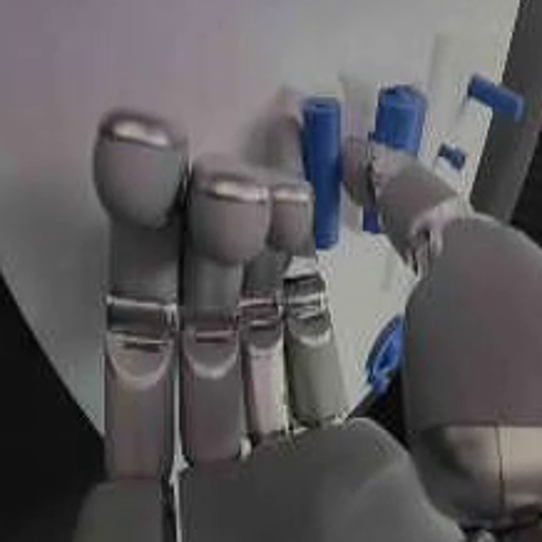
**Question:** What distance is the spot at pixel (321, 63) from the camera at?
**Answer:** Around 12.7 centimetres

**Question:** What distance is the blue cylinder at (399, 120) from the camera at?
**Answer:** Around 13.6 centimetres

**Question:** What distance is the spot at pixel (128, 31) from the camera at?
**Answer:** Around 8.4 centimetres

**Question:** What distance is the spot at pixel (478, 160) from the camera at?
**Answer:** Around 30.5 centimetres

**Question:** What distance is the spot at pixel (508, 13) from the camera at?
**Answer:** Around 20.6 centimetres

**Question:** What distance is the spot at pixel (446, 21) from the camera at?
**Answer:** Around 15.8 centimetres

